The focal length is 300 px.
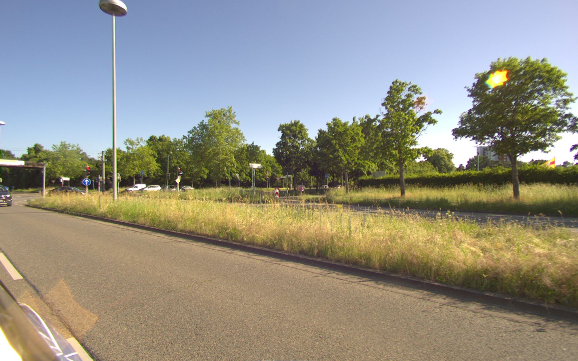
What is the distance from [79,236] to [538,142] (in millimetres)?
25987

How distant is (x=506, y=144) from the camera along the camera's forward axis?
2274 cm

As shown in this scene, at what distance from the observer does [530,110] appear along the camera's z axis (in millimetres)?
19892

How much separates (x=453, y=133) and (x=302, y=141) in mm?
30075

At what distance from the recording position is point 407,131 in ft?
85.1

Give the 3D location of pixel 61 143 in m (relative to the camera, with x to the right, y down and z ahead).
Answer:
(-48.16, -7.64, 64.81)

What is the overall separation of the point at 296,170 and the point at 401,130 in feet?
73.7

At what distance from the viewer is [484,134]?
846 inches

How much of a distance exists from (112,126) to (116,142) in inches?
37.0

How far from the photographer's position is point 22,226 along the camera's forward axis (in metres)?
11.0

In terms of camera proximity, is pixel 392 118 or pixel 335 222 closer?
pixel 335 222

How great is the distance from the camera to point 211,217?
29.8 feet

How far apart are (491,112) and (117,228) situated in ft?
74.8

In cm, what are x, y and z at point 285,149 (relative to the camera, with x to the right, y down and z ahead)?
(13, -453, 4759)

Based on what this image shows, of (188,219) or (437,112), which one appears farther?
(437,112)

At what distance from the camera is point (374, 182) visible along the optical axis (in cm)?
4152

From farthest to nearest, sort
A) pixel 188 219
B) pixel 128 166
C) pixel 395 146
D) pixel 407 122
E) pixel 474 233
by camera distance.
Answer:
pixel 128 166 > pixel 395 146 > pixel 407 122 > pixel 188 219 > pixel 474 233

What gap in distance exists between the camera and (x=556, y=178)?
29.2 metres

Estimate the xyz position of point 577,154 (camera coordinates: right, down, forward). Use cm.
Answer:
(1954, -162, 2001)

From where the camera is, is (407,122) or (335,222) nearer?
(335,222)

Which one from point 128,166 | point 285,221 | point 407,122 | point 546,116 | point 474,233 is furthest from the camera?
point 128,166

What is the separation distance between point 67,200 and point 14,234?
1101 cm

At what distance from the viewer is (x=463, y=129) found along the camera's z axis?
71.6 feet
